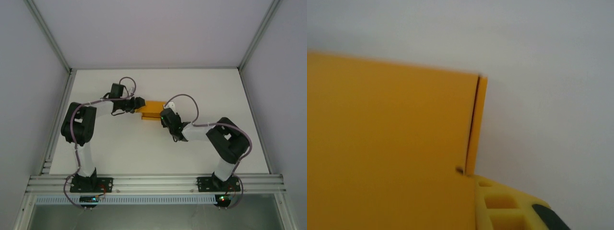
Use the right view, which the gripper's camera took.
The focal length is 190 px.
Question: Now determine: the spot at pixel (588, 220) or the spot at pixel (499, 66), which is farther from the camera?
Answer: The spot at pixel (499, 66).

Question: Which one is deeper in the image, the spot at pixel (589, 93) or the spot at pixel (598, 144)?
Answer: The spot at pixel (589, 93).

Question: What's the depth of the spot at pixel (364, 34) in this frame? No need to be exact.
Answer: 9 in.

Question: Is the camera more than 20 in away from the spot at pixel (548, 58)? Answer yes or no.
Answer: No.

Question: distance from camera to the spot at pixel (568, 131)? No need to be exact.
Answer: 7 in.

